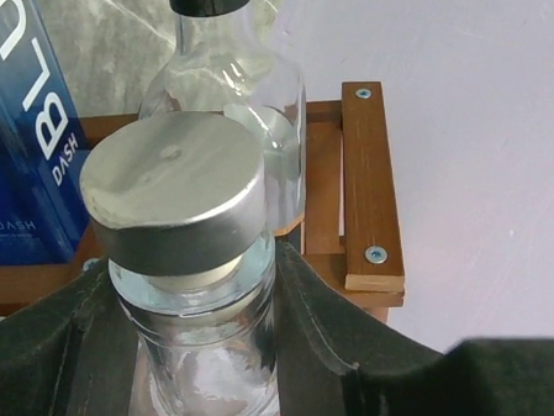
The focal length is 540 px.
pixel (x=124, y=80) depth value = 35 cm.
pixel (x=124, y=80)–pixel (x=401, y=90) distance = 19 cm.
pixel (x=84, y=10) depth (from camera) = 30 cm.
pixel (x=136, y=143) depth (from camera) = 10 cm.
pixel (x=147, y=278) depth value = 10 cm.
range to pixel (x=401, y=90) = 37 cm.
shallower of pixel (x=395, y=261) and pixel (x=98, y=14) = Pixel (x=395, y=261).
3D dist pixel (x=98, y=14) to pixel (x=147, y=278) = 26 cm.
